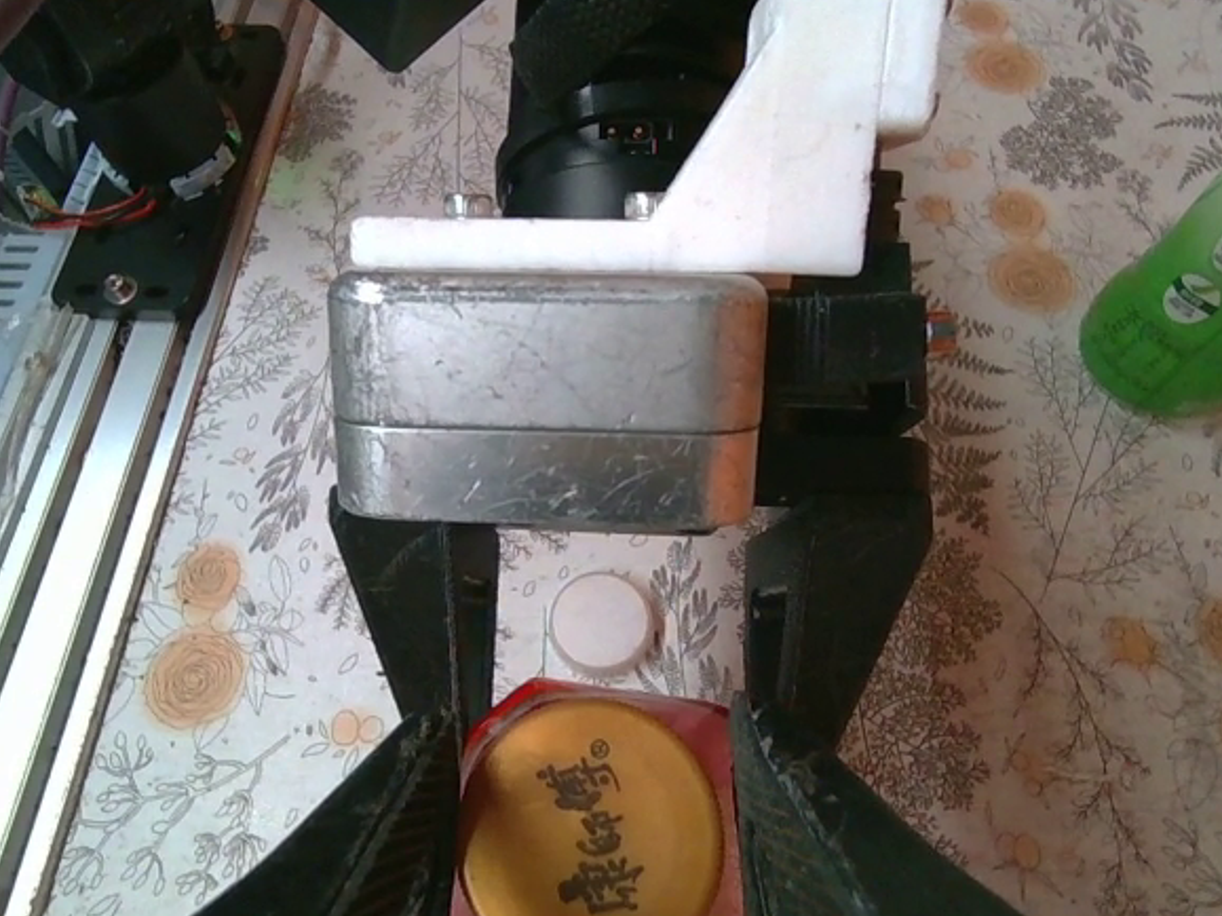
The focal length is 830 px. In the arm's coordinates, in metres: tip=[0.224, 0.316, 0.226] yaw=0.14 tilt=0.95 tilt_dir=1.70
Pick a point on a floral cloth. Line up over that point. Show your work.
Floral cloth: pixel (1054, 716)
Spot straight below the gripper: (594, 740)
Offset right in the picture ≈ 0.172 m
Offset up in the picture ≈ 0.039 m
Picture right, in the arm's axes = (cos(yaw), sin(yaw)) = (cos(0.14), sin(0.14)) = (0.990, 0.140)
Picture up, in the arm's axes = (-sin(yaw), cos(yaw)) = (-0.140, 0.990)
Move = offset right × picture right + offset up × picture up = 0.172 × (0.990, 0.140) + 0.039 × (-0.140, 0.990) = (0.165, 0.063) m
Target = tip + move = (0.224, 0.316) + (0.165, 0.063) = (0.389, 0.379) m
Length of the move = √(0.165² + 0.063²) = 0.177 m
Lined up already (within 0.02 m)? 0.177 ≥ 0.02, so no
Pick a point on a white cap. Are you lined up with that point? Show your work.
White cap: pixel (600, 615)
Spot straight below the gripper: (594, 740)
Offset right in the picture ≈ 0.005 m
Offset up in the picture ≈ 0.080 m
Picture right, in the arm's axes = (cos(yaw), sin(yaw)) = (cos(0.14), sin(0.14)) = (0.990, 0.140)
Picture up, in the arm's axes = (-sin(yaw), cos(yaw)) = (-0.140, 0.990)
Move = offset right × picture right + offset up × picture up = 0.005 × (0.990, 0.140) + 0.080 × (-0.140, 0.990) = (-0.006, 0.080) m
Target = tip + move = (0.224, 0.316) + (-0.006, 0.080) = (0.218, 0.396) m
Length of the move = √((-0.006)² + 0.080²) = 0.080 m
Lined up (within 0.02 m)? 0.080 ≥ 0.02, so no
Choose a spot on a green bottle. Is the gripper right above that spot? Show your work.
Green bottle: pixel (1168, 326)
Spot straight below the gripper: (594, 740)
Offset right in the picture ≈ 0.228 m
Offset up in the picture ≈ 0.176 m
Picture right, in the arm's axes = (cos(yaw), sin(yaw)) = (cos(0.14), sin(0.14)) = (0.990, 0.140)
Picture up, in the arm's axes = (-sin(yaw), cos(yaw)) = (-0.140, 0.990)
Move = offset right × picture right + offset up × picture up = 0.228 × (0.990, 0.140) + 0.176 × (-0.140, 0.990) = (0.201, 0.206) m
Target = tip + move = (0.224, 0.316) + (0.201, 0.206) = (0.425, 0.522) m
Length of the move = √(0.201² + 0.206²) = 0.288 m
Lined up (within 0.02 m)? 0.288 ≥ 0.02, so no
